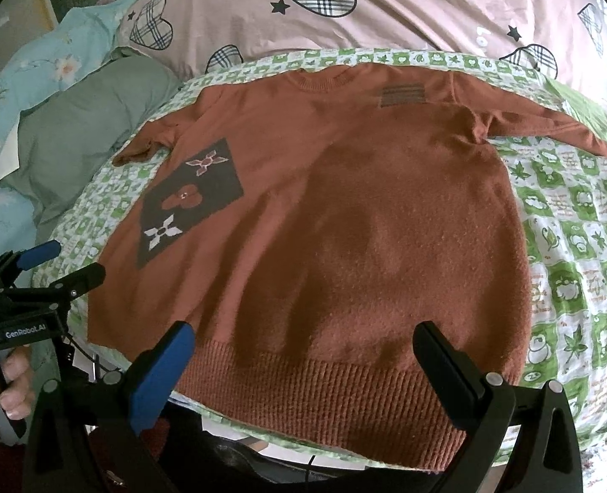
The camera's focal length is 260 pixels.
Comparing how far pixel (457, 263) and pixel (183, 79) are from the camera, the farther is pixel (183, 79).
The distance from the camera to pixel (159, 397) is 0.069 meters.
As far as I can tell, pixel (378, 254) is 0.187 meters from the camera.
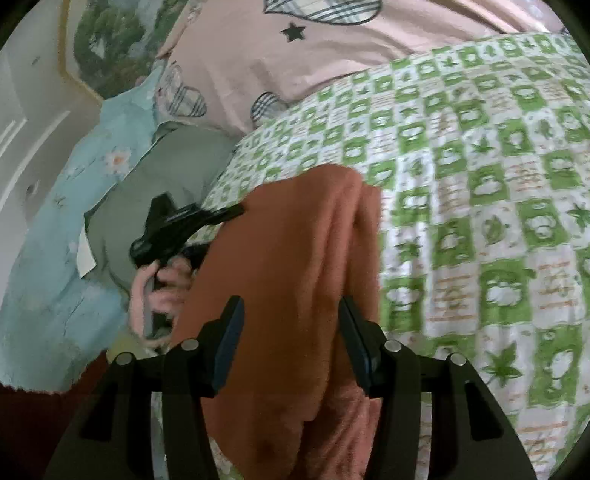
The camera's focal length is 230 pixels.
Comparing how far pixel (275, 176) and pixel (410, 101) are from the camera, the farther is pixel (275, 176).
The distance from the camera to pixel (144, 368) is 0.065 meters.
As far as I can tell, pixel (210, 107) is 0.509 meters from the camera.
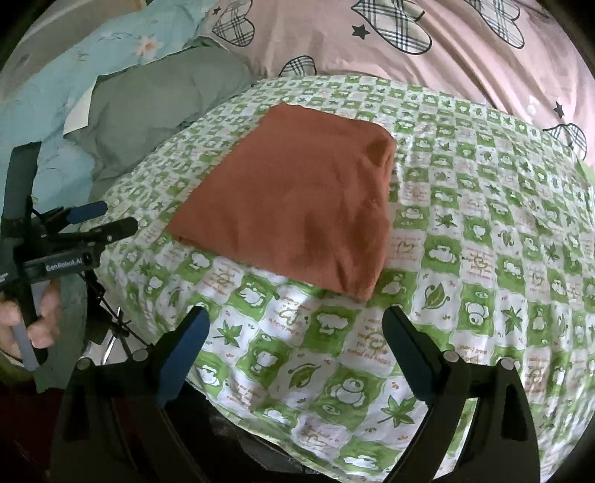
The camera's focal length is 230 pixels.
Comparing how far pixel (161, 360) and pixel (215, 405) are from the camera, the farther is pixel (215, 405).
The distance from the camera to pixel (238, 131) is 0.419 meters.
As far as I can tell, pixel (301, 261) is 0.185 meters from the camera.
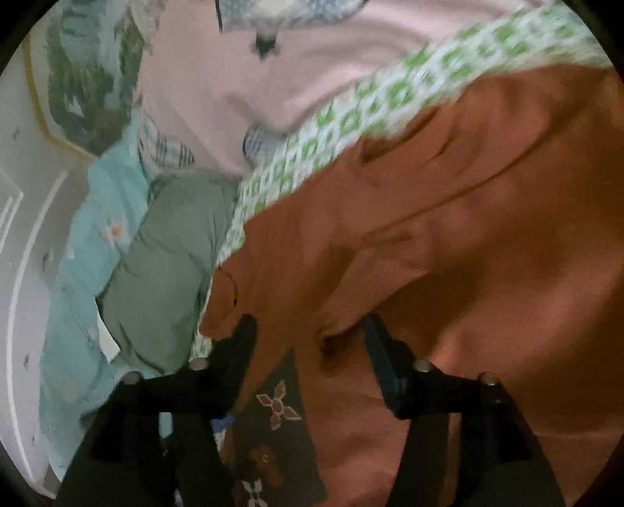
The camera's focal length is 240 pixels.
Comparing how far pixel (333, 329) and pixel (197, 348) are from the camera, the farther is pixel (197, 348).
The distance from the camera to pixel (440, 139) is 0.138 meters.
As far as I can tell, pixel (387, 236) is 0.182 meters from the camera.
